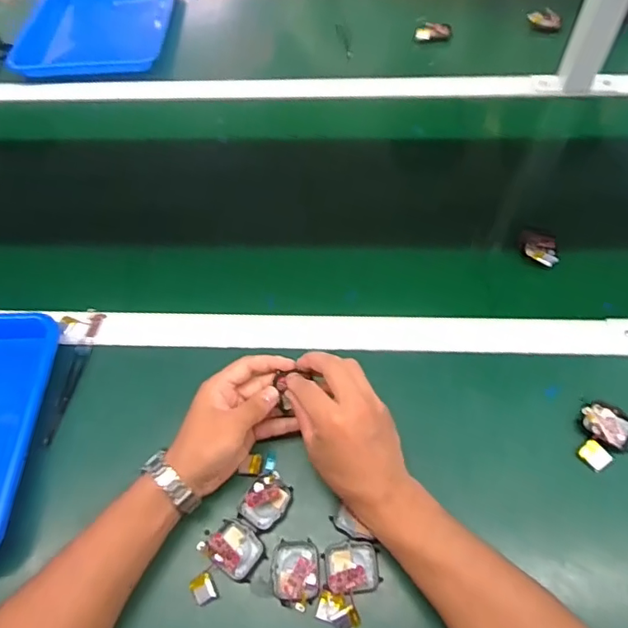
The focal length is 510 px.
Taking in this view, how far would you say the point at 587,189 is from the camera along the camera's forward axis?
0.814 metres

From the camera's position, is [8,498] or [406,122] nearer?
[8,498]

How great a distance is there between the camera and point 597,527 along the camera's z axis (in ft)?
1.531

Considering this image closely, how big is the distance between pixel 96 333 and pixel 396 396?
0.333m

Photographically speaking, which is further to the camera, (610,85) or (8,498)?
(610,85)

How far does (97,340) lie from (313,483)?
0.918 ft

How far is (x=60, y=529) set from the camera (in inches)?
19.34

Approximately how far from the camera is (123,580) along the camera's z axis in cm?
40.3

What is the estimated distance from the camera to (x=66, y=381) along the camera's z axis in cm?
53.1

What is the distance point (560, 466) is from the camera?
50.1 centimetres

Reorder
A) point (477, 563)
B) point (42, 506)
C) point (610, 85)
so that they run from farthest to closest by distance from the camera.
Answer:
1. point (610, 85)
2. point (42, 506)
3. point (477, 563)

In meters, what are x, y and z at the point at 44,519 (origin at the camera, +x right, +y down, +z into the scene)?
(-0.254, 0.194, 0.486)

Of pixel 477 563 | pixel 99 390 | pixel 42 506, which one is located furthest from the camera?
pixel 99 390

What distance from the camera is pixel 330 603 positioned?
410 mm

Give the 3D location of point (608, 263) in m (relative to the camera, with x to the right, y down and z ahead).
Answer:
(0.305, -0.053, 0.533)

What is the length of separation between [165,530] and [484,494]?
302 millimetres

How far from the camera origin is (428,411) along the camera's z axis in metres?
0.546

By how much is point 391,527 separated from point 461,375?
206 millimetres

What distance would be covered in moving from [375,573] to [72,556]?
24.2cm

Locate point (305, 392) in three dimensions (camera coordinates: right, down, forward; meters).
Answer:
(-0.007, 0.065, 0.425)

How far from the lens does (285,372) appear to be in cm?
46.6

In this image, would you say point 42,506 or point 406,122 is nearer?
point 42,506

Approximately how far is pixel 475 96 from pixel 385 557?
64.6 centimetres
